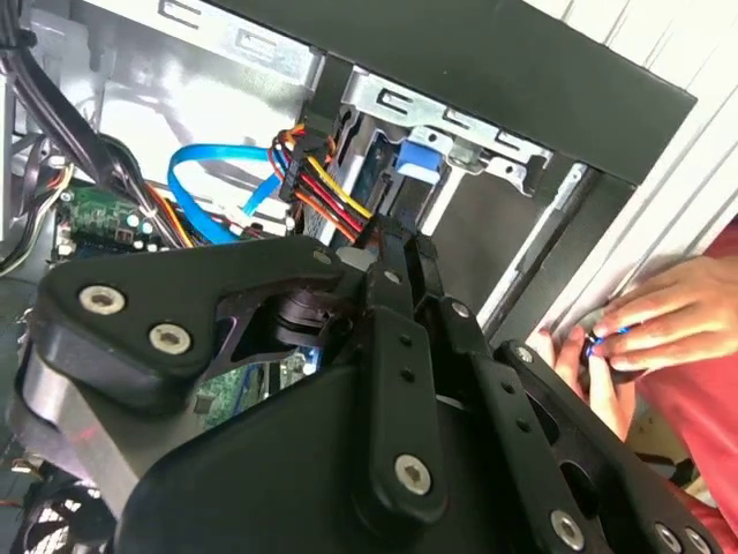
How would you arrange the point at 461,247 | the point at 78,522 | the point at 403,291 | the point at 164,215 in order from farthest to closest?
the point at 78,522 > the point at 461,247 > the point at 164,215 > the point at 403,291

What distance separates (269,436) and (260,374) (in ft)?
1.046

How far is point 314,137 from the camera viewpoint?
6.19 inches

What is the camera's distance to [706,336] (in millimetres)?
396

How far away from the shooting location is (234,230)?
0.934 feet

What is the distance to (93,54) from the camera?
0.226m

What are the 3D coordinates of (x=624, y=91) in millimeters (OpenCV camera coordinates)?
(90, -64, 158)

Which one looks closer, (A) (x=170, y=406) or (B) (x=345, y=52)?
(A) (x=170, y=406)

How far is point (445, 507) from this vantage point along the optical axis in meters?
0.061

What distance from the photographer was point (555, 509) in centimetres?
6.7

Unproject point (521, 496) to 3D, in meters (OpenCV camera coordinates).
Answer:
(0.023, 0.032, 0.067)

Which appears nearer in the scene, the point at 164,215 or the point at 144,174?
the point at 164,215

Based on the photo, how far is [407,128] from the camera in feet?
0.562

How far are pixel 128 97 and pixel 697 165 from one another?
0.445 m

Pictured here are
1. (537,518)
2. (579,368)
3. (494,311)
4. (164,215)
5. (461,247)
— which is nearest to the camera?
(537,518)

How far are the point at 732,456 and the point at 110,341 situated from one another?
2.397ft

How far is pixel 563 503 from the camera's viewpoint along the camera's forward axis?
68 millimetres

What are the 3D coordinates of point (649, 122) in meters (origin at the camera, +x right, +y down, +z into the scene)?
(0.103, -0.056, 0.166)

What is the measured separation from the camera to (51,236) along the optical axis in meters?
0.322

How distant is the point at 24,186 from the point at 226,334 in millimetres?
210

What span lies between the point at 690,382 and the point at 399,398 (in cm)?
72.1
